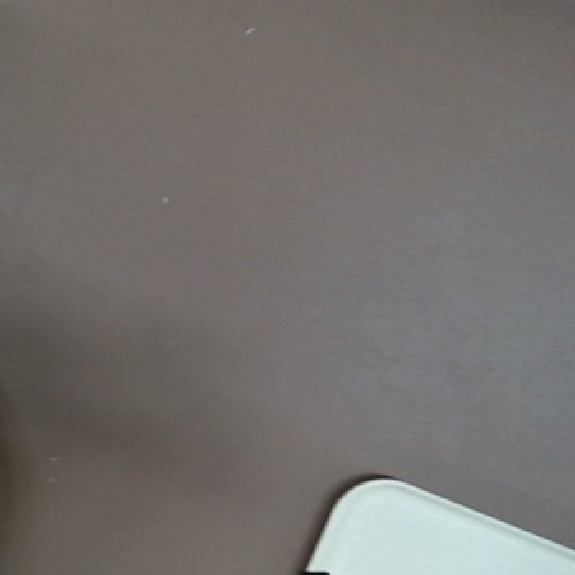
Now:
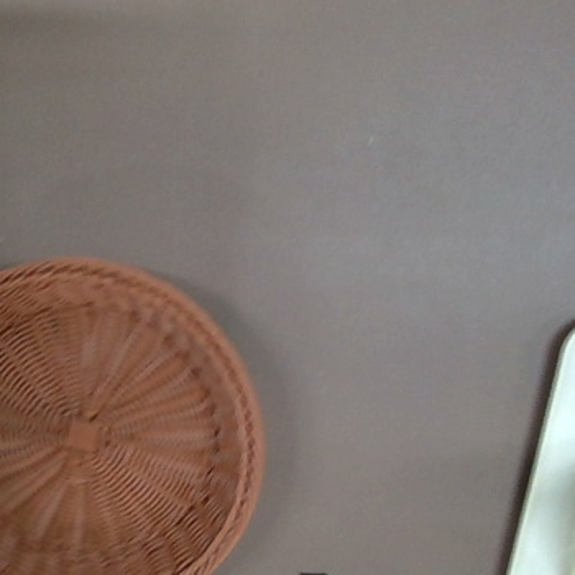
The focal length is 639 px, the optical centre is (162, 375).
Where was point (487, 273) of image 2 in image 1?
[267, 392]
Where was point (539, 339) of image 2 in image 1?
[313, 488]
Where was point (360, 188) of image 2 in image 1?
[142, 253]
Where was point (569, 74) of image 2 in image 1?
[402, 185]
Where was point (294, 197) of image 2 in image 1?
[65, 244]
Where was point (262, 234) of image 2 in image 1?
[20, 276]
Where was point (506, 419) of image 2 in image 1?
out of view
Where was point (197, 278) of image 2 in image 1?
out of view
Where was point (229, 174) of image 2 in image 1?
out of view
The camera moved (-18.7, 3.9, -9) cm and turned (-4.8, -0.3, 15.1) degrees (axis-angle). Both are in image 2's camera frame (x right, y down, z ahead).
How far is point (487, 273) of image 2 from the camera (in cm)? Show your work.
Same point in image 1: (267, 392)
Lens distortion: small
Corrected for the turn = (267, 392) rotated by (4.8, 0.3, -15.1) degrees = (265, 311)
Shift in x = 265 - 487 = -222 px
Pixels from centre = 265 - 162 = 103 px
Depth = (focal length · move right - pixels from centre · move ahead) / shift = (639 · (-18.7) - 103 · (-9)) / (-222) = (-11949.3 - (-927)) / (-222) = -11022.3 / (-222) = 49.6 cm
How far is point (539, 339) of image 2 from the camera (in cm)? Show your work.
Same point in image 1: (313, 488)
Lens distortion: small
Corrected for the turn = (313, 488) rotated by (4.8, 0.3, -15.1) degrees = (332, 391)
Shift in x = 332 - 539 = -207 px
Pixels from centre = 332 - 162 = 170 px
Depth = (focal length · move right - pixels from centre · move ahead) / shift = (639 · (-18.7) - 170 · (-9)) / (-207) = (-11949.3 - (-1530)) / (-207) = -10419.3 / (-207) = 50.3 cm
